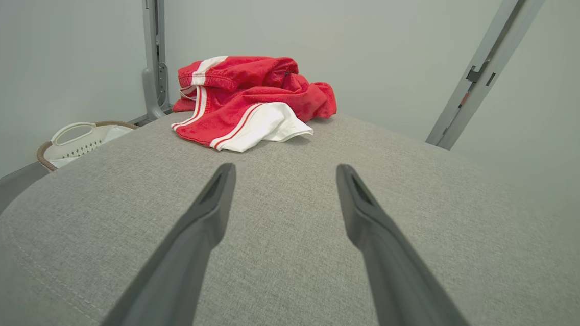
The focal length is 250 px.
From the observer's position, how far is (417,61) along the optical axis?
68.0 centimetres

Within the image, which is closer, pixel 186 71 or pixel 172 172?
pixel 172 172

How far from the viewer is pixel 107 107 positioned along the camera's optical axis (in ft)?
2.270

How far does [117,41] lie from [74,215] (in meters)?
0.652

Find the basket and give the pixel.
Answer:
(74, 140)

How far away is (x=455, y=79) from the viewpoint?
0.673 metres

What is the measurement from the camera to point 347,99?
78.5 cm

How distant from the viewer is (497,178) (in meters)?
0.412

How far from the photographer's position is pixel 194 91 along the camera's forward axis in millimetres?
397

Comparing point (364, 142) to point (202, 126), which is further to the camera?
point (364, 142)

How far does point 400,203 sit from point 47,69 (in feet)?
2.443

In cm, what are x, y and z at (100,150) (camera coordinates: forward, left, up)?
(28.3, 22.8, 1.5)

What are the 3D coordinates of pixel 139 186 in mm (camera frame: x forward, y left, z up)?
(247, 155, -25)

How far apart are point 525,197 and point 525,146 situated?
45.1 centimetres

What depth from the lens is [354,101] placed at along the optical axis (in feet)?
2.564

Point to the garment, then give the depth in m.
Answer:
(252, 100), 0.365 m

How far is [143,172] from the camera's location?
0.263 meters

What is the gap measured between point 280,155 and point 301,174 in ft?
0.141

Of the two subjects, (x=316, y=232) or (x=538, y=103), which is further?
(x=538, y=103)
